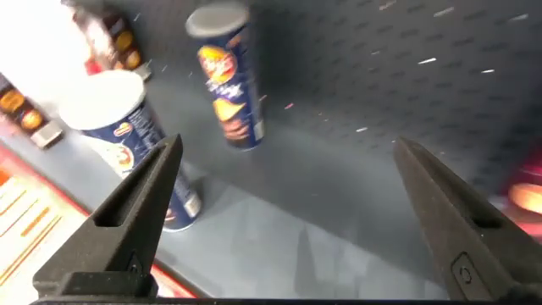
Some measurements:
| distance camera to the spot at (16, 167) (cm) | 53 |
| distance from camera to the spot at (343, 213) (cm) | 39 |
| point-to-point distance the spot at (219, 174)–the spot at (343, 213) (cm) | 20 |
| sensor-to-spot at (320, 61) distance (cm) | 41 |
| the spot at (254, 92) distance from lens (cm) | 43 |
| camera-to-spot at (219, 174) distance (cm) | 46 |
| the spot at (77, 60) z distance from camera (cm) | 62 |
